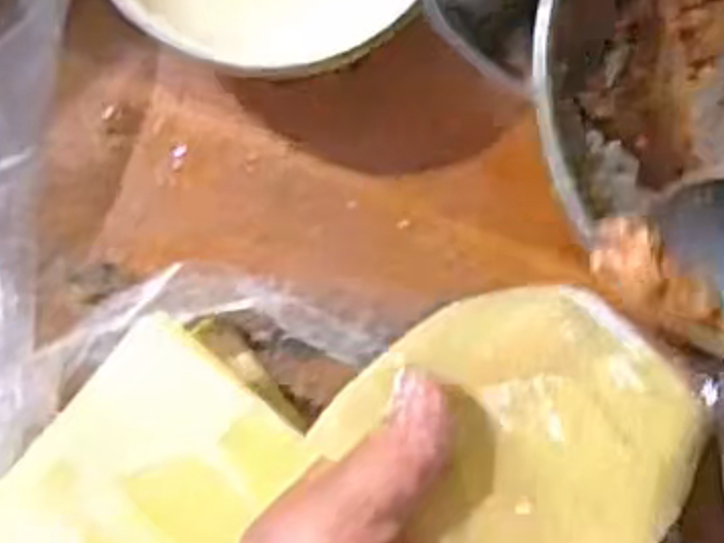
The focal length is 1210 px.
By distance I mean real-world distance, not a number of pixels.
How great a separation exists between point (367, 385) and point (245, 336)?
9.6cm

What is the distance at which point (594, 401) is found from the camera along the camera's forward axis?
313 millimetres

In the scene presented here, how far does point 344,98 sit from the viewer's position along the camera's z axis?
0.416 meters

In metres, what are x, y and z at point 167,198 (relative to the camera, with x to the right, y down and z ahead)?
(-0.065, -0.025, 0.415)

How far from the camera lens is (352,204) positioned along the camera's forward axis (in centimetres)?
41.3

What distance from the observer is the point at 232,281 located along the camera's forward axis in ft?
1.234

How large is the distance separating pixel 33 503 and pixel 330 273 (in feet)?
0.395

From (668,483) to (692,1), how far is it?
0.168 meters

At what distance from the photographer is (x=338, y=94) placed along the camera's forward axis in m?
0.416

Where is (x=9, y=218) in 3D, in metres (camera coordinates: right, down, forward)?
(-0.112, -0.017, 0.396)

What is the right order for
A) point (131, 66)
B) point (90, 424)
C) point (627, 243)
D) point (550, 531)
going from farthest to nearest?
point (131, 66) > point (90, 424) > point (550, 531) > point (627, 243)

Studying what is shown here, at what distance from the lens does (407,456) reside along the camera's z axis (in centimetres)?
28.4

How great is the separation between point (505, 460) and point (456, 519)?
0.065 feet

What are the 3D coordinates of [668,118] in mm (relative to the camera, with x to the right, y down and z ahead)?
(102, -51, 397)

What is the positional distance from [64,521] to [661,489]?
16.2cm

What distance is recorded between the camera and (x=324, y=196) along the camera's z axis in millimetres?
412

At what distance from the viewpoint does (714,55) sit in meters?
0.397

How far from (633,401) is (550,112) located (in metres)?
0.077

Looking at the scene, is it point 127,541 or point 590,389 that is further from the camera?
point 127,541

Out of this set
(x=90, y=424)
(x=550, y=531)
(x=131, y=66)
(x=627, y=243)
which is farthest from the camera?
(x=131, y=66)

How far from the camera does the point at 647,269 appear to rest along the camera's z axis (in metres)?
0.275

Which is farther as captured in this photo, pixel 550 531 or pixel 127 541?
pixel 127 541
